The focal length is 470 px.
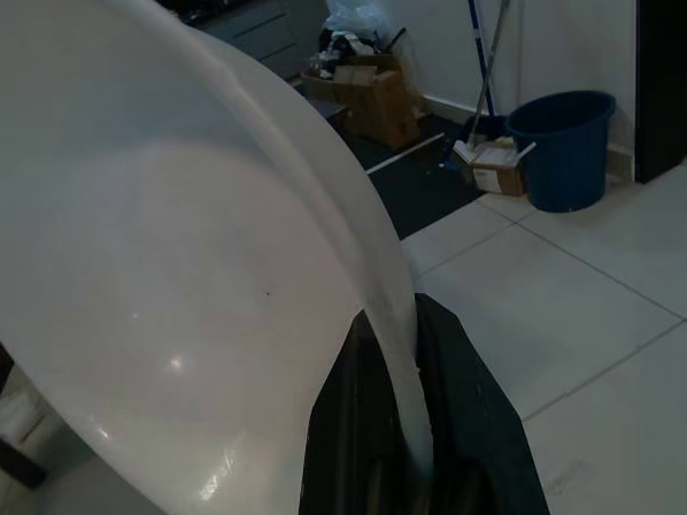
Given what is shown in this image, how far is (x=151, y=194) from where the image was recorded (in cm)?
13.1

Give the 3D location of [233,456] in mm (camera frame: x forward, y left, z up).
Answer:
(150, 35, -64)

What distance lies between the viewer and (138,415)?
157mm

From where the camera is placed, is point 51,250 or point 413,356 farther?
point 51,250

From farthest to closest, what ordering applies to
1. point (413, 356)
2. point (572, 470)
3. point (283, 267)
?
point (572, 470) → point (283, 267) → point (413, 356)

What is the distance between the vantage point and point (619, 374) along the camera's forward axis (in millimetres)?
900

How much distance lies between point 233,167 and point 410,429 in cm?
7.5

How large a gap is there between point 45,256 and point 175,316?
42 millimetres

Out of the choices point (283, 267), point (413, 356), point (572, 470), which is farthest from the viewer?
point (572, 470)

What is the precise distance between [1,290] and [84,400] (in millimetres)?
44

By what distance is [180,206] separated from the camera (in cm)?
13.1

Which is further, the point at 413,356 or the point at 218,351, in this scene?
the point at 218,351

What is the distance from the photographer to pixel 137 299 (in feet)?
0.496

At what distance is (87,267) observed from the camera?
0.146m

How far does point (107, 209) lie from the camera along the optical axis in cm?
13.7

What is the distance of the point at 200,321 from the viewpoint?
0.150 m

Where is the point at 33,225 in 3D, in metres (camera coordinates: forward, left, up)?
(0.137, 0.091, 0.009)

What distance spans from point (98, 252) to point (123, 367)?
40 mm

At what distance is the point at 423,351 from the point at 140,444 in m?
0.123

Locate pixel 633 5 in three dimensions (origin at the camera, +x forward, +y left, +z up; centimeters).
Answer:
(107.7, -67.4, 58.6)

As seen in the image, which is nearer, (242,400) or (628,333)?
(242,400)

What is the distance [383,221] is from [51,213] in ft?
0.356

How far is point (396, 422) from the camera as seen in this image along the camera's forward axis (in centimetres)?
6.6
